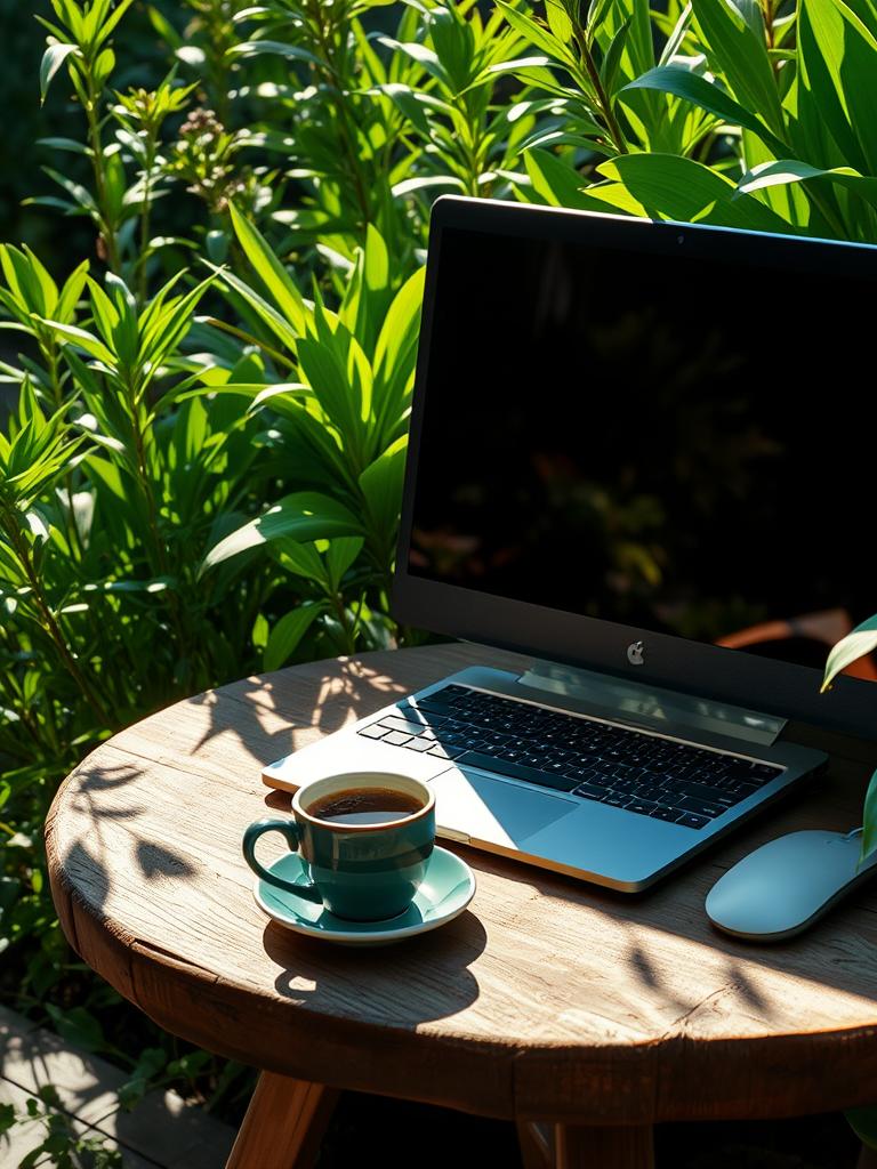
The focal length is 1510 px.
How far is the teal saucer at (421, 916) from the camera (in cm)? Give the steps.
Edge pixels: (254, 900), (476, 892)
Physical size ≈ 15.8 cm
Size in the image = √((476 − 254)² + (900 − 892)²) = 222 px
Depth = focal length × physical size ÷ size in the image = 1510 × 15.8 ÷ 222 = 107.5 cm
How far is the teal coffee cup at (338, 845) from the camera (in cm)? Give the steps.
Edge pixels: (241, 847), (434, 847)
Physical size ≈ 13.6 cm
Size in the image = 434 − 241 = 193 px
Depth = focal length × physical size ÷ size in the image = 1510 × 13.6 ÷ 193 = 106.4 cm
